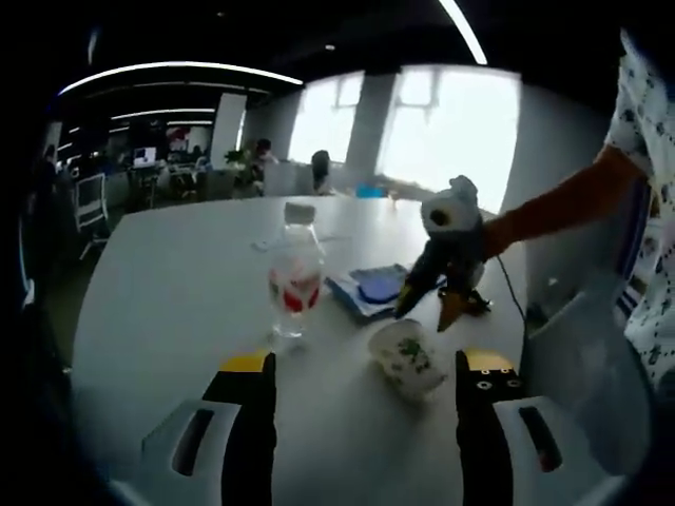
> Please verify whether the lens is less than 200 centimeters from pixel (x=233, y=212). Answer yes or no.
yes
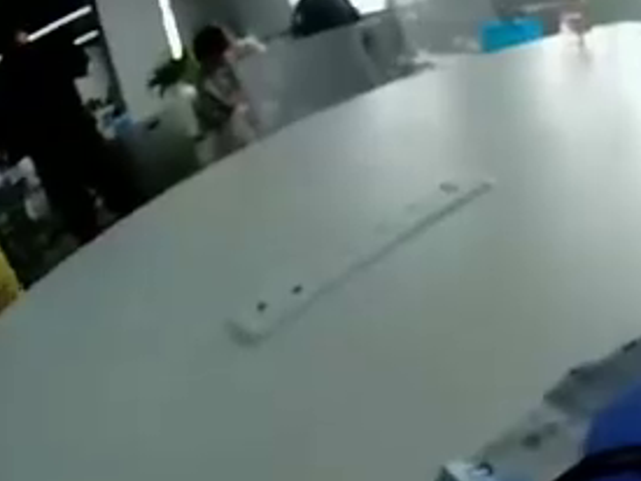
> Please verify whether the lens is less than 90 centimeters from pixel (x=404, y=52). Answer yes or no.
no
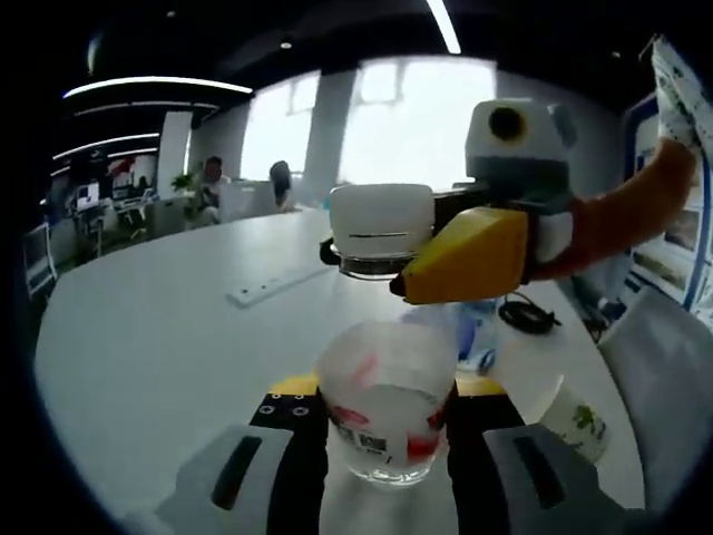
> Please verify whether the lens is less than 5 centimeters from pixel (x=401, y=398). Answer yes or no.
no
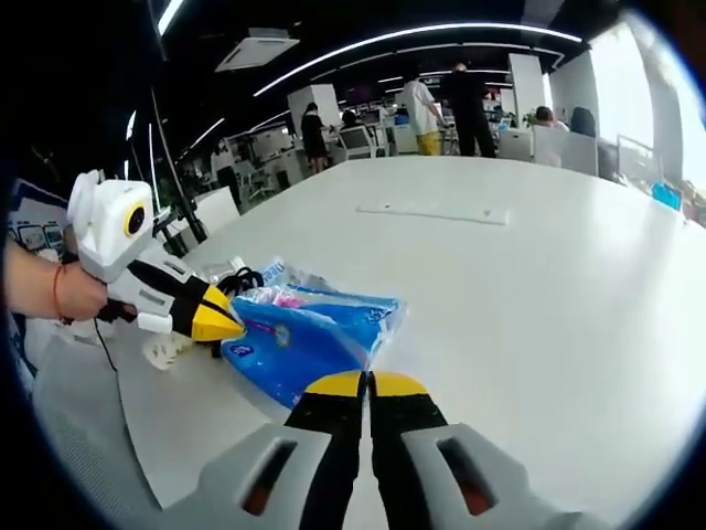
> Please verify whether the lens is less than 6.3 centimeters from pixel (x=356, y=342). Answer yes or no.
no
